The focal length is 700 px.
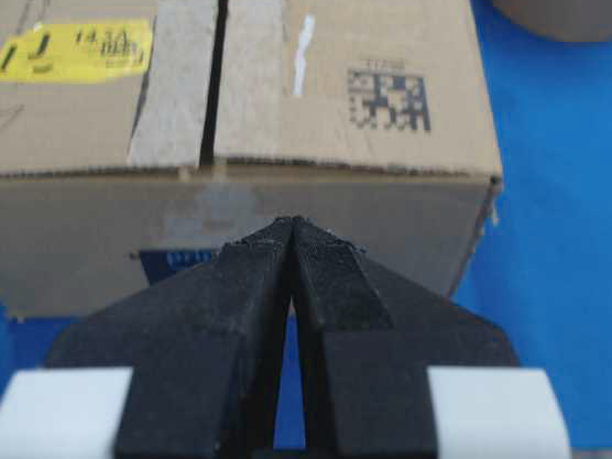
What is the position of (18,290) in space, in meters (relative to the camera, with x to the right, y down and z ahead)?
(-0.107, 0.023, 0.259)

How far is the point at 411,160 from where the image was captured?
20.8 cm

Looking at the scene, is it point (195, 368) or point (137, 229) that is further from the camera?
point (137, 229)

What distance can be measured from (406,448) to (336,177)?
0.154 meters

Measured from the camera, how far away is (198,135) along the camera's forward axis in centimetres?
21.0

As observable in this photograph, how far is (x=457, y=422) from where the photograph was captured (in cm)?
6.3

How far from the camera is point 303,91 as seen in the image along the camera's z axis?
22.3 cm

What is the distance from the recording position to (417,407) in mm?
64

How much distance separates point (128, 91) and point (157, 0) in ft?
0.163

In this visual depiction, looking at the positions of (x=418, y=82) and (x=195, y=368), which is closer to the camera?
(x=195, y=368)

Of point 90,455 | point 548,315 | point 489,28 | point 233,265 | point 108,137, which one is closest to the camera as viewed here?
point 90,455

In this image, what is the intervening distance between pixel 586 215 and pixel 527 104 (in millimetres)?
78

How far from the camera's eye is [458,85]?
0.228 metres

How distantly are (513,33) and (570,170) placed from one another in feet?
0.356

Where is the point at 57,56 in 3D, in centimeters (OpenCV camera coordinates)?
(-8.2, -5.7, 22.9)

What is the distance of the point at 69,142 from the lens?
0.206 meters

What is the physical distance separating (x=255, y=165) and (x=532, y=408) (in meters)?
0.154

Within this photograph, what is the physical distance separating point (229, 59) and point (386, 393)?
0.184m

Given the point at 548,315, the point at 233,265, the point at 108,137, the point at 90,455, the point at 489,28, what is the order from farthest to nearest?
1. the point at 489,28
2. the point at 548,315
3. the point at 108,137
4. the point at 233,265
5. the point at 90,455

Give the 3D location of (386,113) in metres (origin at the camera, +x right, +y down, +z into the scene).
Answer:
(0.025, -0.036, 0.219)

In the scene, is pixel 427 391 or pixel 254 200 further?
pixel 254 200

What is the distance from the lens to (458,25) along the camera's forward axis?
24.7cm

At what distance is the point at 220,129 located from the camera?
21.3 cm
